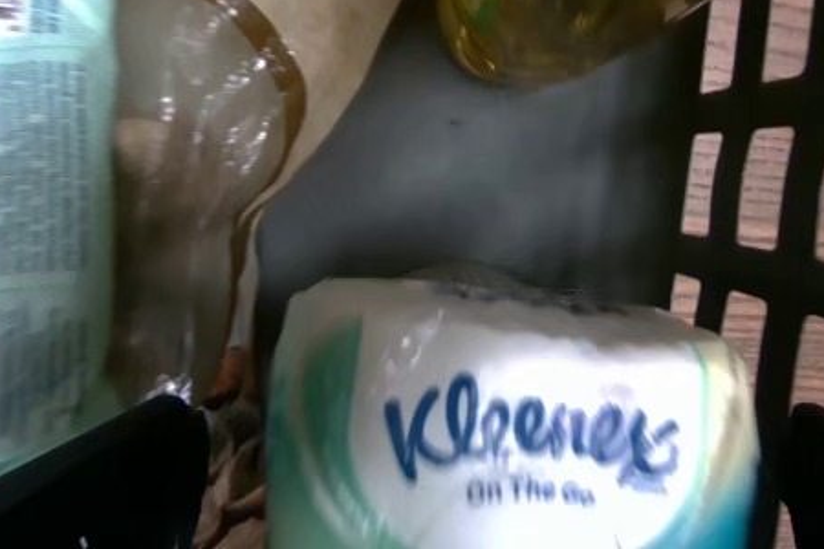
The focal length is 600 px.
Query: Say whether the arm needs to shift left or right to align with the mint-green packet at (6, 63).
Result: left
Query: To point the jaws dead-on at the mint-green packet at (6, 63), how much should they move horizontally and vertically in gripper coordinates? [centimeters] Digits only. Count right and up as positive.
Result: -9.4, 4.9
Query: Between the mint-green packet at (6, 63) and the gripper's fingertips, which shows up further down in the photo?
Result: the gripper's fingertips
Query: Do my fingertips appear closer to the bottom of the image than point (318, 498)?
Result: no
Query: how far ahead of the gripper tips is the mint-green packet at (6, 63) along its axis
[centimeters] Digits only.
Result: 4.8
